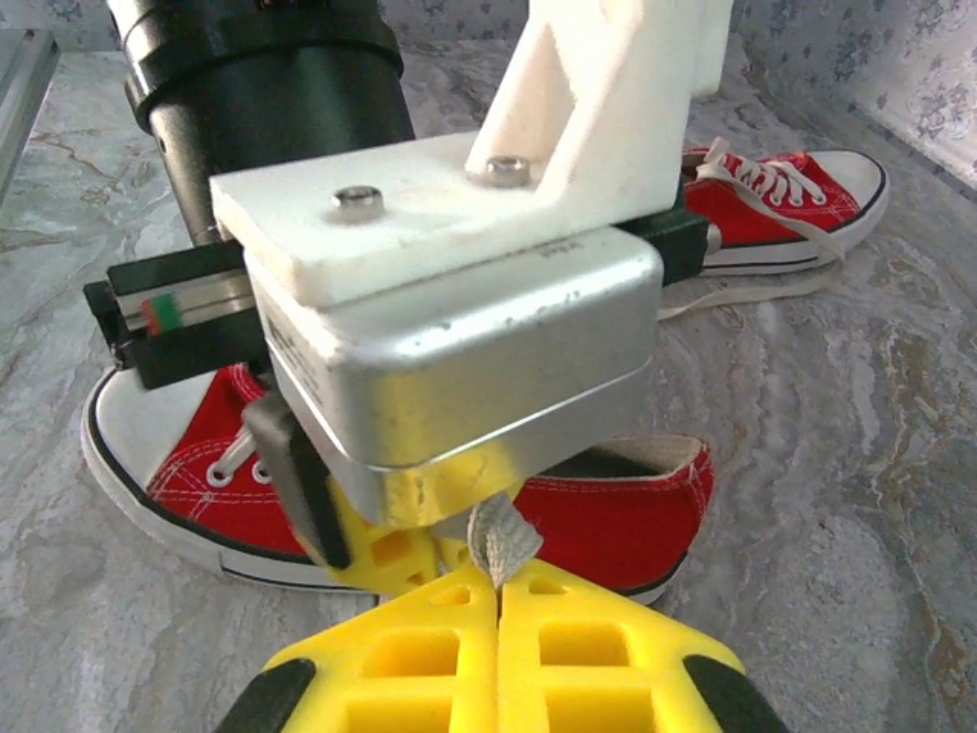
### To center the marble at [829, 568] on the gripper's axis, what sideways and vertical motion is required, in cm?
14.8 centimetres right, 11.8 centimetres down

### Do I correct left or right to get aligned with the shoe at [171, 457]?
left

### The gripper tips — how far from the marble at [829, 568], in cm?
22.8 centimetres

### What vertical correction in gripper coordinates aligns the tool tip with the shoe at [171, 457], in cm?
5.4 centimetres down

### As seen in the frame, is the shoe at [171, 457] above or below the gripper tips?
above

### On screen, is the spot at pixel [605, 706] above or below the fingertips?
below

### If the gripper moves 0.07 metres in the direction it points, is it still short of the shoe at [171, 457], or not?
yes

